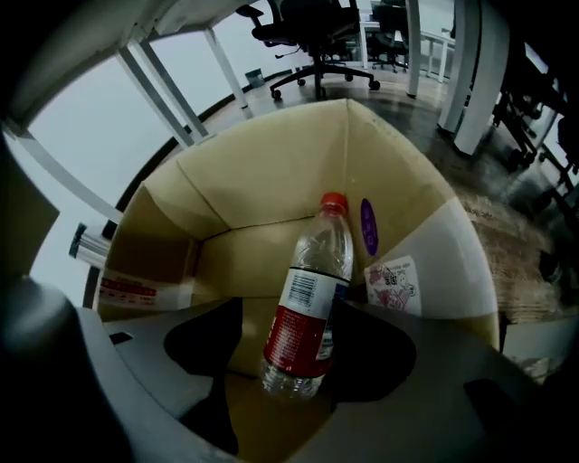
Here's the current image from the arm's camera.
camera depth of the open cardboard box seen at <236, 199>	0.180m
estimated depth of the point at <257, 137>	0.116m
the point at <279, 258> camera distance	0.195m
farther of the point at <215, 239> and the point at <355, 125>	the point at <215, 239>
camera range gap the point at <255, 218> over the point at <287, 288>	0.091m
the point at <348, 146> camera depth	0.117m
